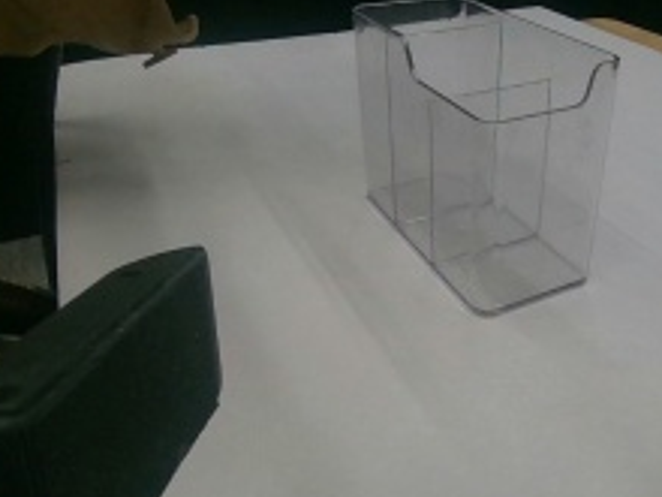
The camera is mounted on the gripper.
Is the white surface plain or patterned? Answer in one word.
Plain
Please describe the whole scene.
An empty, clear, open-topped container with dividers inside stands on a white surface. A dark gripper finger reaches in from the lower left, and something tan and wrinkled shows at the upper left. The background along the top is mostly dark.
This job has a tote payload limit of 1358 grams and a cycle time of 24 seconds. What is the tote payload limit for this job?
1358 grams
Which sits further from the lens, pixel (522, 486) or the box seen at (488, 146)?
The box seen at (488, 146).
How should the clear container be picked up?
Grip it gently by its upright sides, since thin clear plastic may crack if squeezed hard.
